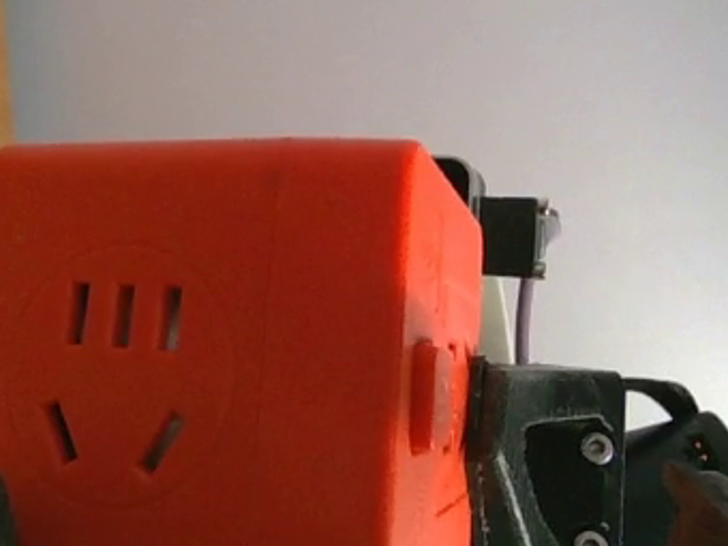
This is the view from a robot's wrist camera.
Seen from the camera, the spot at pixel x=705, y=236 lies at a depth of 82 centimetres.
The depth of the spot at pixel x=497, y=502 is 15 centimetres.
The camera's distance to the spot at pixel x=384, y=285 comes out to 9 centimetres.
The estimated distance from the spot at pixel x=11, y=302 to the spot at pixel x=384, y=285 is 4 centimetres.
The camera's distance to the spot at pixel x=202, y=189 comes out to 10 centimetres.
